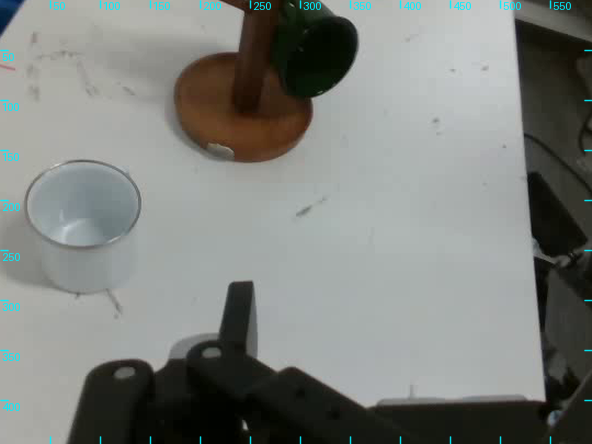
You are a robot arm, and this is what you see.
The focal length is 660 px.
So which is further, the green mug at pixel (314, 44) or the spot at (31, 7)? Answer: the spot at (31, 7)
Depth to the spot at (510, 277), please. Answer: 0.656 m
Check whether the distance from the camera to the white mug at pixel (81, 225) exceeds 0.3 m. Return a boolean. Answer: true
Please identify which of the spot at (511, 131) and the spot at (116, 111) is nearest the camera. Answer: the spot at (116, 111)
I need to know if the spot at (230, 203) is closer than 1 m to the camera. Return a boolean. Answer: true
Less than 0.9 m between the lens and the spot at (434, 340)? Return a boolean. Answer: true
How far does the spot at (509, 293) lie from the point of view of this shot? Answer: 0.644 m
